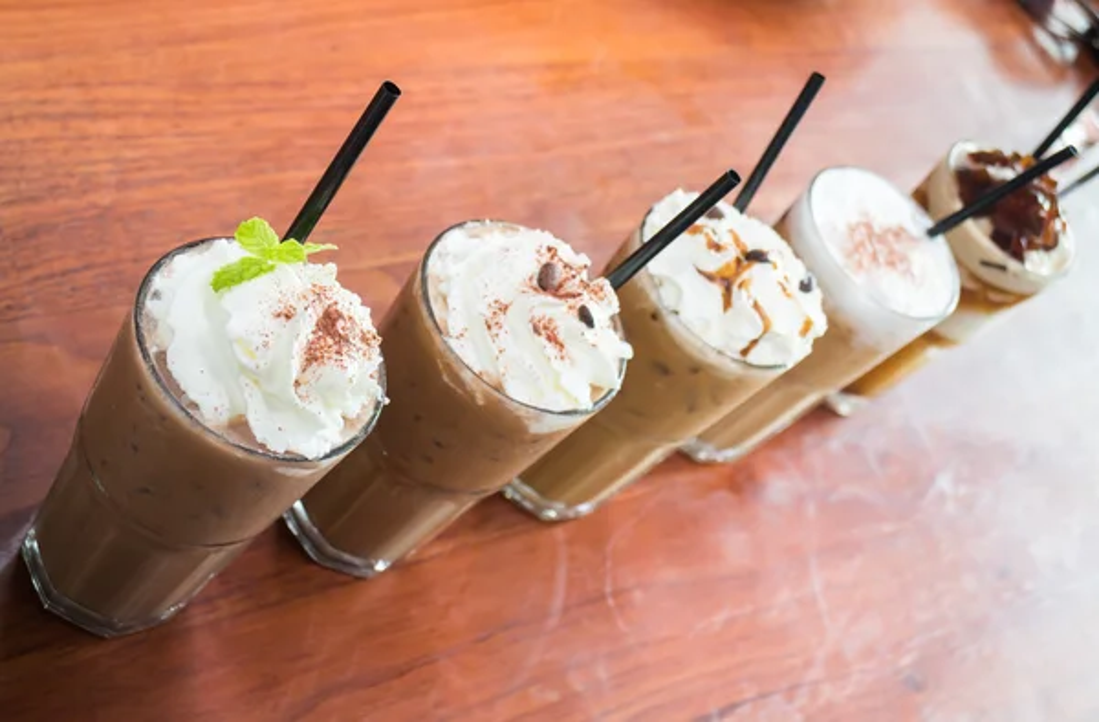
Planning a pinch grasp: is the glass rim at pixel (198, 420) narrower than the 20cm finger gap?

yep

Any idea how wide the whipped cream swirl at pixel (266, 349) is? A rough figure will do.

My estimate is 8cm.

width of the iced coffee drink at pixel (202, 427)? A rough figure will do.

Around 8cm, I'd say.

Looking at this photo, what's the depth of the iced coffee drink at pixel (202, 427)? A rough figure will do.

It's about 55cm away.

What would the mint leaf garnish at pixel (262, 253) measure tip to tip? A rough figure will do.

4cm.

